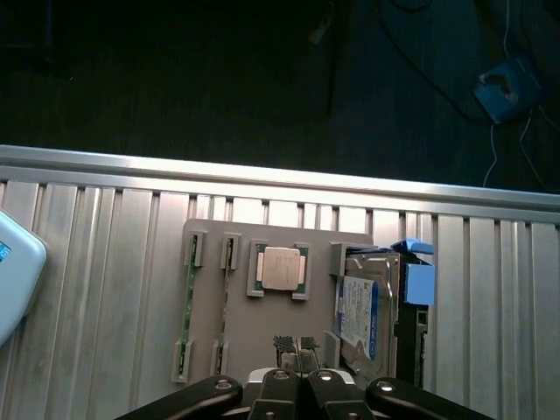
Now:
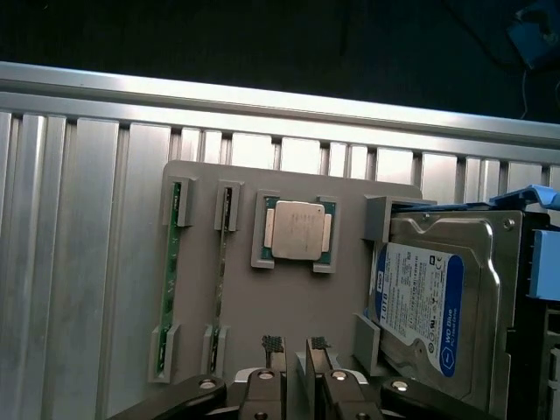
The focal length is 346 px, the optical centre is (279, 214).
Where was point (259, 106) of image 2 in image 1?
[253, 178]
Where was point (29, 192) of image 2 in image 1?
[86, 242]
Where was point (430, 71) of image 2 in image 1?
[408, 126]
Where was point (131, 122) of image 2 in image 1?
[161, 191]
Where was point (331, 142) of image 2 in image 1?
[305, 203]
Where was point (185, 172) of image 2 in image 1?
[200, 227]
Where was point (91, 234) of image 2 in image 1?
[130, 272]
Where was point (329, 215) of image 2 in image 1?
[303, 257]
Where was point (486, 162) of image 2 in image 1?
[421, 215]
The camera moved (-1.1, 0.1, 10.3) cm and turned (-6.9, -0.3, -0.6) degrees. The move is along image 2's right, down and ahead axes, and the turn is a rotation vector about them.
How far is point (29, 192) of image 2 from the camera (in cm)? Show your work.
Match in image 1: (86, 242)
Lens distortion: small
Corrected for the turn = (86, 242) rotated by (6.9, 0.3, 0.6) degrees = (89, 198)
Disparity in x = 89 − 29 = 60 px
Pixels from centre = 89 − 279 = -190 px
Depth = (focal length × move right − pixels from centre × move ahead) / disparity = (346 × (-1.1) − (-190) × 10.3) / 60 = (-380.6 − (-1957)) / 60 = 1576.4 / 60 = 26.3 cm
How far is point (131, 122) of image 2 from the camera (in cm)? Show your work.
Match in image 1: (161, 191)
Lens distortion: small
Corrected for the turn = (161, 191) rotated by (6.9, 0.3, 0.6) degrees = (162, 147)
Disparity in x = 162 − 131 = 31 px
Pixels from centre = 162 − 279 = -117 px
Depth = (focal length × move right − pixels from centre × move ahead) / disparity = (346 × (-1.1) − (-117) × 10.3) / 31 = (-380.6 − (-1205.1)) / 31 = 824.5 / 31 = 26.6 cm
